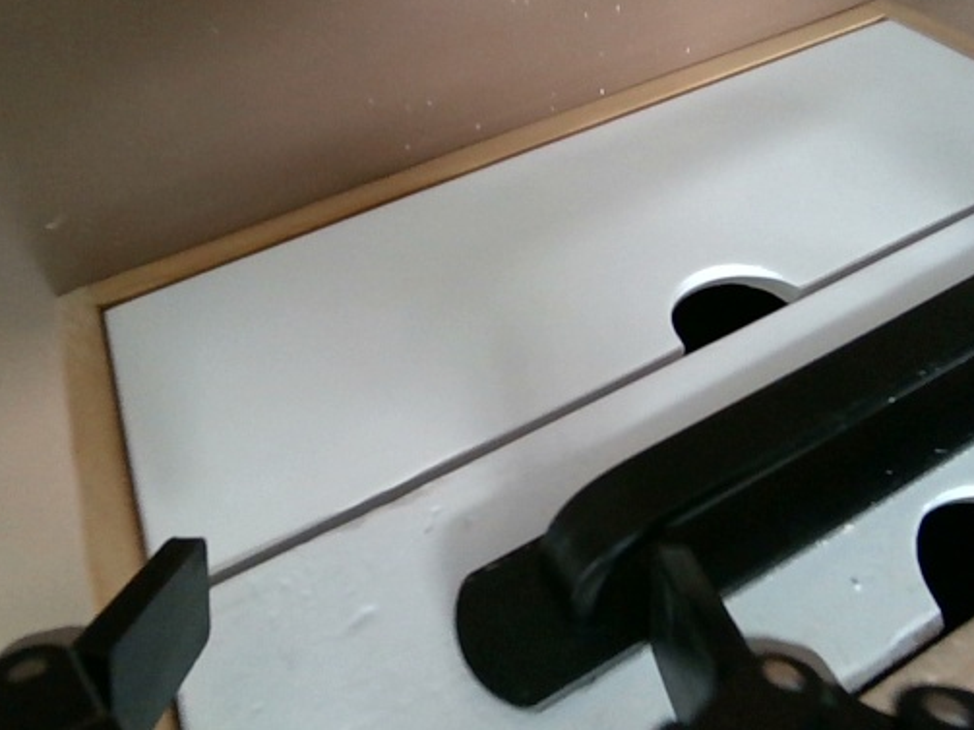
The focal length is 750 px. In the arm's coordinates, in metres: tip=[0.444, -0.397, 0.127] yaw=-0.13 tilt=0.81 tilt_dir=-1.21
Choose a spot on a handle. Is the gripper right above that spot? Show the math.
Handle: at (783, 498)
Spot straight below the gripper: (263, 213)
Error right in the picture ≈ 0.071 m
Error up in the picture ≈ 0.010 m (as if seen from straight overhead; perspective puts the point's pixel below the landing spot)
Picture right, in the arm's axes = (cos(yaw), sin(yaw)) = (cos(-0.13), sin(-0.13)) = (0.992, -0.130)
Picture up, in the arm's axes = (-sin(yaw), cos(yaw)) = (0.130, 0.992)
Move = error right × picture right + error up × picture up = 0.071 × (0.992, -0.130) + 0.010 × (0.130, 0.992) = (0.072, 0.001) m
New position = tip + move = (0.444, -0.397) + (0.072, 0.001) = (0.516, -0.396) m
Length of the move = √(0.072² + 0.001²) = 0.072 m
Lined up (within 0.02 m)? 0.072 ≥ 0.02, so no
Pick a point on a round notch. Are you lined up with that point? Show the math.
Round notch: at (730, 312)
Spot straight below the gripper: (263, 213)
Error right in the picture ≈ 0.112 m
Error up in the picture ≈ -0.010 m
Picture right, in the arm's axes = (cos(yaw), sin(yaw)) = (cos(-0.13), sin(-0.13)) = (0.992, -0.130)
Picture up, in the arm's axes = (-sin(yaw), cos(yaw)) = (0.130, 0.992)
Move = error right × picture right + error up × picture up = 0.112 × (0.992, -0.130) + (-0.010) × (0.130, 0.992) = (0.110, -0.024) m
New position = tip + move = (0.444, -0.397) + (0.110, -0.024) = (0.554, -0.421) m
Length of the move = √(0.110² + (-0.024)²) = 0.113 m
Lined up (within 0.02 m)? 0.113 ≥ 0.02, so no
